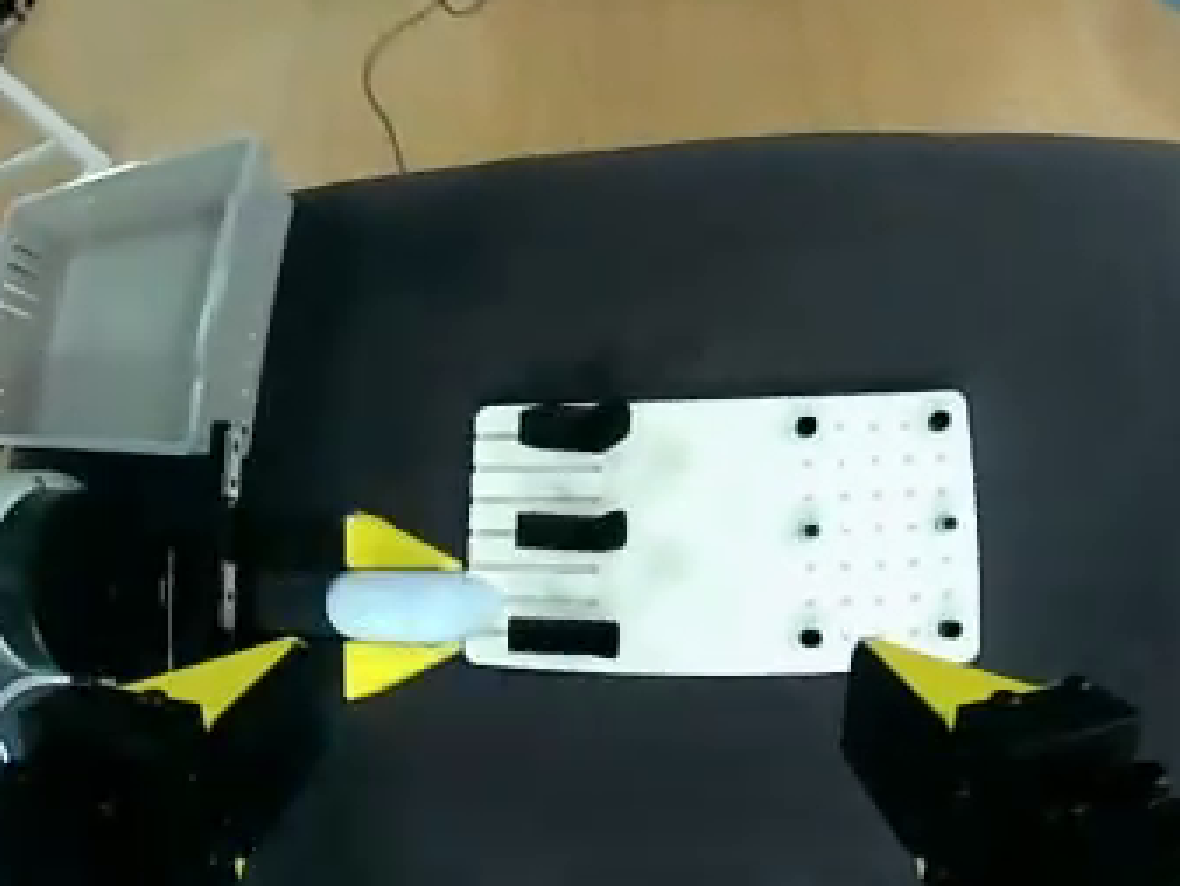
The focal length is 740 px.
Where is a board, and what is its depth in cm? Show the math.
Pixel: (737, 534)
Edge pixels: (716, 400), (725, 673)
Apparent span = √((725 - 716)² + (673 - 400)²) = 273 px
Physical span ≈ 15.6 cm
Distance from the camera = focal length · physical span / apparent span = 740 · 15.6 / 273 = 42.3 cm
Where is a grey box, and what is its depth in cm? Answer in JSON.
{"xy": [127, 295], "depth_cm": 56.5}
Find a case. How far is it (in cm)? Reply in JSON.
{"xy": [411, 607], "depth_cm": 21.4}
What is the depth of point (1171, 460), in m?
0.36
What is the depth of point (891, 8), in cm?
137.3
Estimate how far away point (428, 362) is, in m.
0.48
